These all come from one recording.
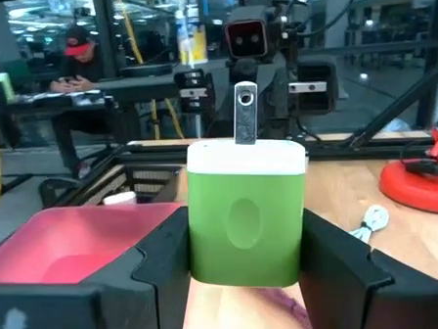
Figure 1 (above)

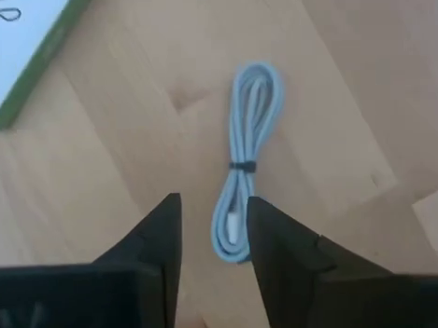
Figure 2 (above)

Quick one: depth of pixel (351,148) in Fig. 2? Looks like 18 cm.
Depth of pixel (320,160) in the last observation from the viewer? About 18 cm from the camera.
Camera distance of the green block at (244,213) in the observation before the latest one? About 9 cm from the camera.
